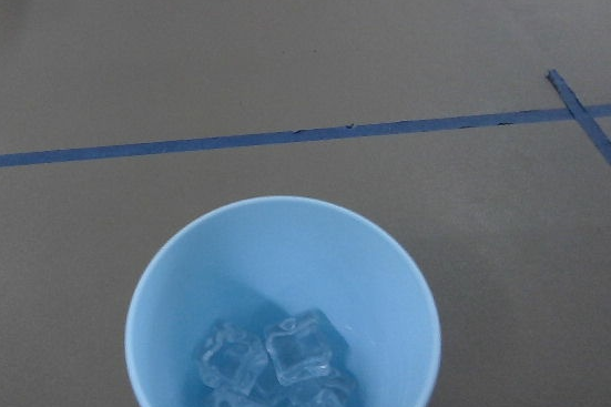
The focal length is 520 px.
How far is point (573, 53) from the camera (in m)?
0.337
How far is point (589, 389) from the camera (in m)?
0.199
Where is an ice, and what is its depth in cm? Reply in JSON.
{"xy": [232, 356], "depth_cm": 17.5}
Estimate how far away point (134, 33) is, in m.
0.367
